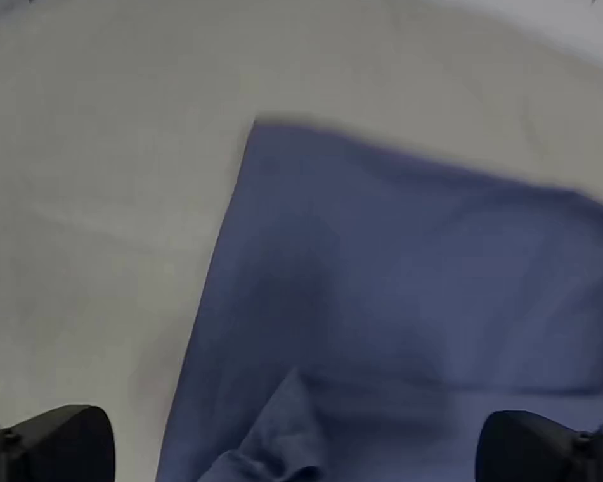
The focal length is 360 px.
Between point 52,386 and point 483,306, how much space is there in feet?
0.813

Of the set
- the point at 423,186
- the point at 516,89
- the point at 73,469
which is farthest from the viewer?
the point at 516,89

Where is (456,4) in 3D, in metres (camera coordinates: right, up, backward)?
(0.388, 0.591, -0.720)

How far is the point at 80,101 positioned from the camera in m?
0.290

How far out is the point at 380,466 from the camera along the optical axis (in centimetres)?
14.5

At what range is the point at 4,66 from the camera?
0.347m

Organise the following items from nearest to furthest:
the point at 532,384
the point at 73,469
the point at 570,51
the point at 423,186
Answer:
1. the point at 73,469
2. the point at 532,384
3. the point at 423,186
4. the point at 570,51

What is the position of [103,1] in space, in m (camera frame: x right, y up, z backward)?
(-0.361, 0.438, -0.499)

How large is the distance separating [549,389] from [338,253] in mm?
156

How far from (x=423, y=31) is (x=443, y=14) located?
185 mm

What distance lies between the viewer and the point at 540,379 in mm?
174

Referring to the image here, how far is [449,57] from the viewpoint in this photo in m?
0.424

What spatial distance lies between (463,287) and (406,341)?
0.181ft

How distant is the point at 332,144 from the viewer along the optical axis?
0.271 metres

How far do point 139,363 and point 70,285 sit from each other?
6.8 centimetres

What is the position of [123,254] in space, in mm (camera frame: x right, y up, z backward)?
(-106, -8, -200)

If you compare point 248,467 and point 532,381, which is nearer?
point 248,467

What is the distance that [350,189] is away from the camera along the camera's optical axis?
0.244 m

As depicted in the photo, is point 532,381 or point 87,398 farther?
point 532,381

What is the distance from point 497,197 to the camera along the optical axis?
25.9 centimetres

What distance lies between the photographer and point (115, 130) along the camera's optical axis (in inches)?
10.43

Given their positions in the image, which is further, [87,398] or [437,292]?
[437,292]

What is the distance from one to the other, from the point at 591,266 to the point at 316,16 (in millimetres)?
468
